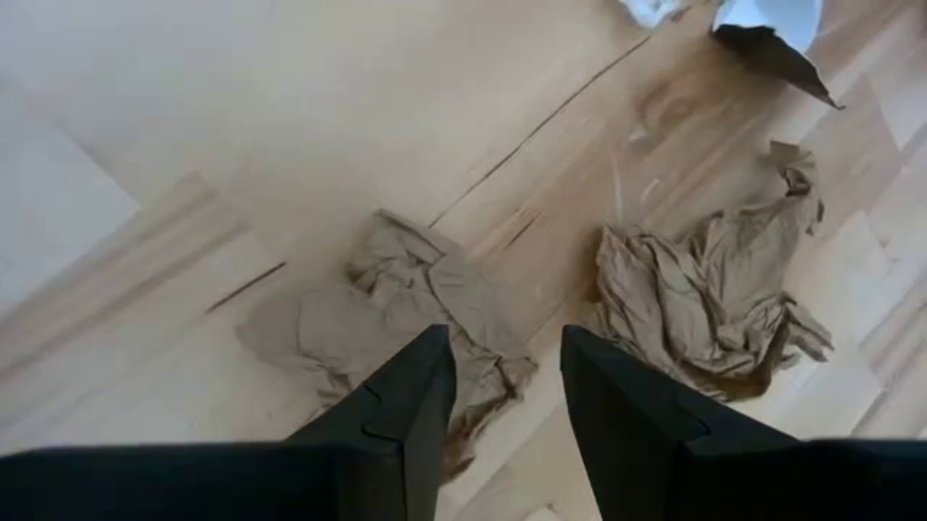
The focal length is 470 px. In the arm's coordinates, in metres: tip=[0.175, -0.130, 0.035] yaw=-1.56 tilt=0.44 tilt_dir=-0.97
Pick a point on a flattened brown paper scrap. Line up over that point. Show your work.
Flattened brown paper scrap: pixel (391, 303)
Where the gripper would land: (455, 315)
Gap right in the picture ≈ -0.020 m
Gap up in the picture ≈ 0.005 m
Picture right, in the arm's axes = (cos(yaw), sin(yaw)) = (cos(-1.56), sin(-1.56)) = (0.011, -1.000)
Picture up, in the arm's axes = (-sin(yaw), cos(yaw)) = (1.000, 0.011)
Move = gap right · picture right + gap up · picture up = -0.020 · (0.011, -1.000) + 0.005 · (1.000, 0.011) = (0.005, 0.020) m
Target = tip + move = (0.175, -0.130) + (0.005, 0.020) = (0.180, -0.110) m
Length of the move = √(0.005² + 0.020²) = 0.021 m
Lined up before moving (within 0.02 m)? 0.021 ≥ 0.02, so no
